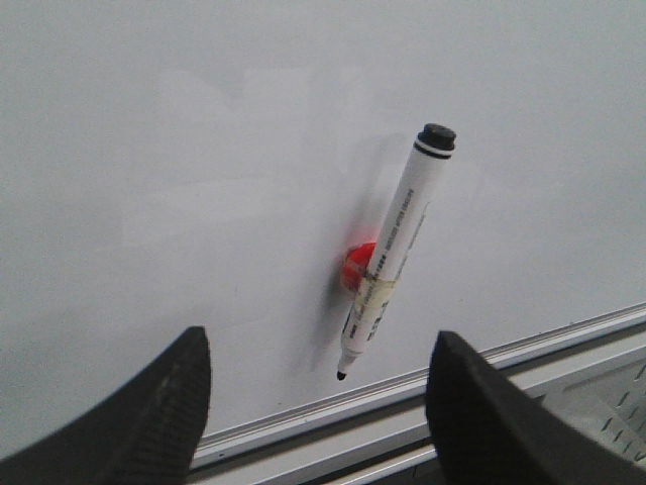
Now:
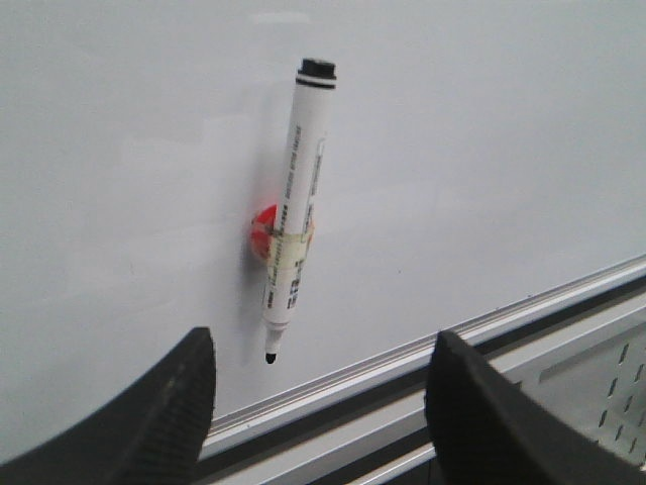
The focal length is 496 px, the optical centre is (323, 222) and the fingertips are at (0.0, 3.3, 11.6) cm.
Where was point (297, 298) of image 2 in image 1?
[376, 332]
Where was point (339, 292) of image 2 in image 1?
[405, 317]
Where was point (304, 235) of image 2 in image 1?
[395, 282]
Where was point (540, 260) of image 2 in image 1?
[588, 293]
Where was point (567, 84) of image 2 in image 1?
out of view
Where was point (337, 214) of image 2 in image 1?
[418, 252]
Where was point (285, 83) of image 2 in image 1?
[400, 136]
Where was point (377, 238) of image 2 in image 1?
[448, 273]
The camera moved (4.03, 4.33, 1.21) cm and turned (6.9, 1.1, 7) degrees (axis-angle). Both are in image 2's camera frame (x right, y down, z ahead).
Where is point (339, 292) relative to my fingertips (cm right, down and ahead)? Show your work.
Match in image 1: (405, 317)
Lens distortion: small
Without the rotation = (405, 317) rotated by (-6.9, -1.1, -7) degrees = (413, 370)
Parallax in y = 370 - 292 = 78 px
Pixels from centre = 370 - 222 = 148 px
Depth = (focal length * move down - pixels from centre * move ahead) / parallax = (496 * 4.33 - 148 * 1.21) / 78 = (2147.68 - 179.08) / 78 = 1968.6 / 78 = 25.2 cm
Right of the camera = (x - centre x) * depth / focal length = (339 - 323) * 25.2 / 496 = 0.8 cm
Down from the camera = (y - centre y) * depth / focal length = (292 - 222) * 25.2 / 496 = 3.6 cm
Offset = (right, down, depth) - fingertips = (0.8, 3.6, 25.2) - (0.0, 3.3, 11.6) = (0.8, 0.3, 13.6) cm
Between the fingers? no
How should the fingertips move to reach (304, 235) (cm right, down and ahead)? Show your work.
Match in image 1: (395, 282)
Lens distortion: small
Without the rotation = (395, 282) rotated by (-6.9, -1.1, -7) degrees = (397, 334)
Parallax in y = 334 - 235 = 99 px
Pixels from centre = 334 - 222 = 112 px
Depth = (focal length * move down - pixels from centre * move ahead) / parallax = (496 * 4.33 - 112 * 1.21) / 99 = (2147.68 - 135.52) / 99 = 2012.16 / 99 = 20.3 cm
Right of the camera = (x - centre x) * depth / focal length = (304 - 323) * 20.3 / 496 = -0.8 cm
Down from the camera = (y - centre y) * depth / focal length = (235 - 222) * 20.3 / 496 = 0.5 cm
Offset = (right, down, depth) - fingertips = (-0.8, 0.5, 20.3) - (0.0, 3.3, 11.6) = (-0.8, -2.8, 8.7) cm
Between the fingers? no
